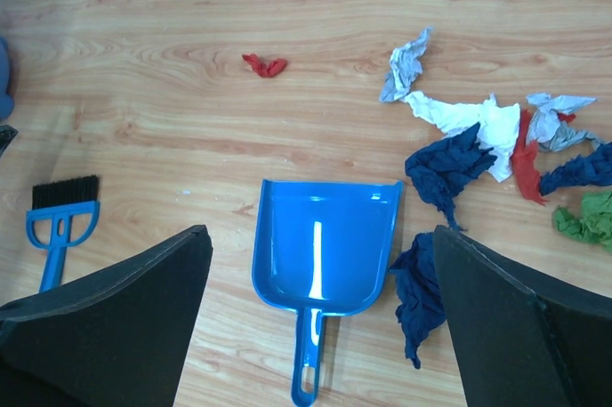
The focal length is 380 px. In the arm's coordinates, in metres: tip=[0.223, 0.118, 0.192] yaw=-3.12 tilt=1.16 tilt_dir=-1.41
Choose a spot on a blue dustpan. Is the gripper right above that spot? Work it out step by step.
Blue dustpan: at (326, 222)
Going straight down, the gripper lands at: (381, 266)
Gap right in the image ≈ -0.050 m
Gap up in the image ≈ 0.041 m
Image right, in the arm's axes = (cos(yaw), sin(yaw)) = (cos(-3.12), sin(-3.12)) = (-1.000, -0.022)
Image up, in the arm's axes = (-sin(yaw), cos(yaw)) = (0.022, -1.000)
Move = gap right × image right + gap up × image up = -0.050 × (-1.000, -0.022) + 0.041 × (0.022, -1.000) = (0.051, -0.040) m
Target = tip + move = (0.223, 0.118) + (0.051, -0.040) = (0.274, 0.078) m
Length of the move = √(0.051² + (-0.040)²) = 0.065 m
Lined up (within 0.02 m)? 0.065 ≥ 0.02, so no
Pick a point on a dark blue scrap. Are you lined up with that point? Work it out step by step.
Dark blue scrap: at (599, 169)
Going straight down, the gripper lands at: (381, 266)
Gap right in the image ≈ 0.158 m
Gap up in the image ≈ 0.064 m
Image right, in the arm's axes = (cos(yaw), sin(yaw)) = (cos(-3.12), sin(-3.12)) = (-1.000, -0.022)
Image up, in the arm's axes = (-sin(yaw), cos(yaw)) = (0.022, -1.000)
Move = gap right × image right + gap up × image up = 0.158 × (-1.000, -0.022) + 0.064 × (0.022, -1.000) = (-0.157, -0.067) m
Target = tip + move = (0.223, 0.118) + (-0.157, -0.067) = (0.066, 0.051) m
Length of the move = √((-0.157)² + (-0.067)²) = 0.171 m
Lined up (within 0.02 m)? 0.171 ≥ 0.02, so no
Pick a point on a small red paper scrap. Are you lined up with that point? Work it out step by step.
Small red paper scrap: at (269, 69)
Going straight down, the gripper lands at: (381, 266)
Gap right in the image ≈ -0.110 m
Gap up in the image ≈ 0.204 m
Image right, in the arm's axes = (cos(yaw), sin(yaw)) = (cos(-3.12), sin(-3.12)) = (-1.000, -0.022)
Image up, in the arm's axes = (-sin(yaw), cos(yaw)) = (0.022, -1.000)
Move = gap right × image right + gap up × image up = -0.110 × (-1.000, -0.022) + 0.204 × (0.022, -1.000) = (0.114, -0.202) m
Target = tip + move = (0.223, 0.118) + (0.114, -0.202) = (0.337, -0.084) m
Length of the move = √(0.114² + (-0.202)²) = 0.232 m
Lined up (within 0.02 m)? 0.232 ≥ 0.02, so no
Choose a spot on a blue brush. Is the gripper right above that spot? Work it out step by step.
Blue brush: at (65, 198)
Going straight down, the gripper lands at: (381, 266)
Gap right in the image ≈ -0.378 m
Gap up in the image ≈ 0.089 m
Image right, in the arm's axes = (cos(yaw), sin(yaw)) = (cos(-3.12), sin(-3.12)) = (-1.000, -0.022)
Image up, in the arm's axes = (-sin(yaw), cos(yaw)) = (0.022, -1.000)
Move = gap right × image right + gap up × image up = -0.378 × (-1.000, -0.022) + 0.089 × (0.022, -1.000) = (0.380, -0.081) m
Target = tip + move = (0.223, 0.118) + (0.380, -0.081) = (0.603, 0.037) m
Length of the move = √(0.380² + (-0.081)²) = 0.389 m
Lined up (within 0.02 m)? 0.389 ≥ 0.02, so no
